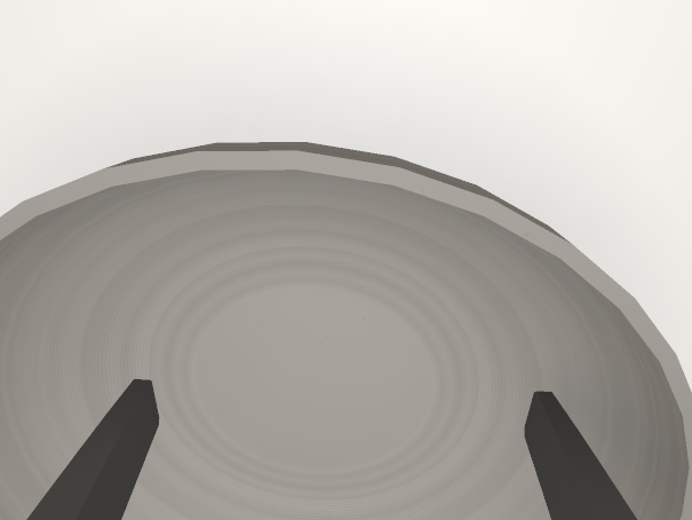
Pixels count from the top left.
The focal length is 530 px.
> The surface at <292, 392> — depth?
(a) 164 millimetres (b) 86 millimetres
(a)
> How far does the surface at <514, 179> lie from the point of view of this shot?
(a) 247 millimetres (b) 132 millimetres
(b)
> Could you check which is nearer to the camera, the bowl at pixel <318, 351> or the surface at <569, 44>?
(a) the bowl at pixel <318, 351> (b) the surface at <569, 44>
(b)
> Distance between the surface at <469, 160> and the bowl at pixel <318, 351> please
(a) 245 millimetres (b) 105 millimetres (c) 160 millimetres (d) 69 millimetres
(d)
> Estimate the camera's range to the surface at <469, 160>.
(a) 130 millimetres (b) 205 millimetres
(a)
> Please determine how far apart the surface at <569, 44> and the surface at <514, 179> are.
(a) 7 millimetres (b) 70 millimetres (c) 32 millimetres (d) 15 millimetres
(c)
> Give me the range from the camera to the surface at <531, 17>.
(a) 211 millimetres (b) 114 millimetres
(b)
